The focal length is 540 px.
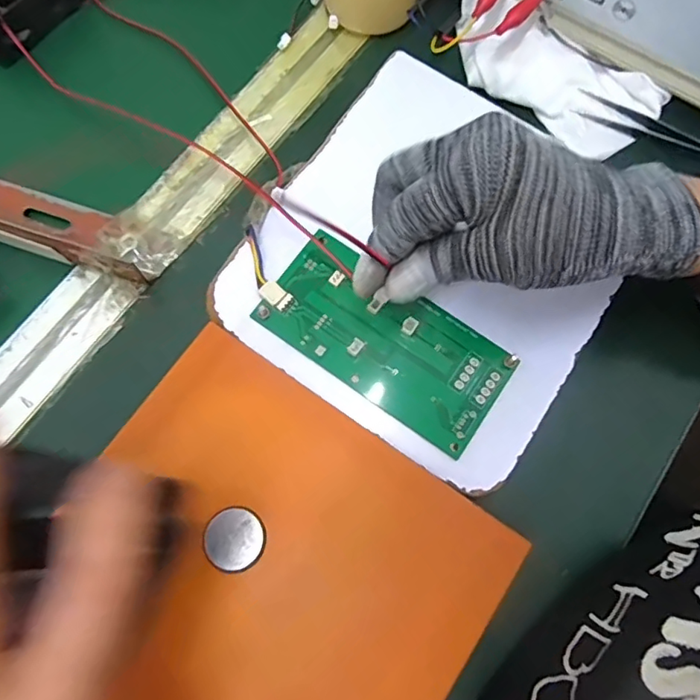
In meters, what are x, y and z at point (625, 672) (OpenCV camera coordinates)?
(0.108, 0.126, 0.210)

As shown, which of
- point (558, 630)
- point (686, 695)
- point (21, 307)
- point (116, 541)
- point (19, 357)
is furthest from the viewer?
point (21, 307)

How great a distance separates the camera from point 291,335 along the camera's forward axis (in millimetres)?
297

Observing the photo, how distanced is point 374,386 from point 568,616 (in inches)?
5.68

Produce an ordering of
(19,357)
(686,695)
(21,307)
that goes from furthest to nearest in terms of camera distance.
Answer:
(21,307)
(19,357)
(686,695)

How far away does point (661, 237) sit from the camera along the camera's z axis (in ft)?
0.74

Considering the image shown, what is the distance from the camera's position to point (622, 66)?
34.4cm

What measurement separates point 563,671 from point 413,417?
0.13 metres

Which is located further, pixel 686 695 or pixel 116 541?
pixel 686 695

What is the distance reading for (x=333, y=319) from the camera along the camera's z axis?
0.980ft

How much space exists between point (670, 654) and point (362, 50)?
37.7 centimetres

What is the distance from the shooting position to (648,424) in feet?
1.12

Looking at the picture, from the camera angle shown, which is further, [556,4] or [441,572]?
[556,4]

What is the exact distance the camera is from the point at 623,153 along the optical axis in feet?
1.12

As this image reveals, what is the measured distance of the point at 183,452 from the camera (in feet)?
0.89

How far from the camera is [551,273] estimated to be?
229 mm

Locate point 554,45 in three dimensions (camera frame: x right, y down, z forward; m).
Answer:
(0.130, -0.193, 0.340)

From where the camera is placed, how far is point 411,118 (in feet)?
1.10

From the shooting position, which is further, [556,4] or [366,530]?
[556,4]

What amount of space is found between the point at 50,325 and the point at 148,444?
111 mm

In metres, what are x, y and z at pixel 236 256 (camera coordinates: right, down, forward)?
(-0.065, -0.053, 0.311)

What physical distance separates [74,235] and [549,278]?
10.75 inches

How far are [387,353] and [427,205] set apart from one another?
0.09 meters
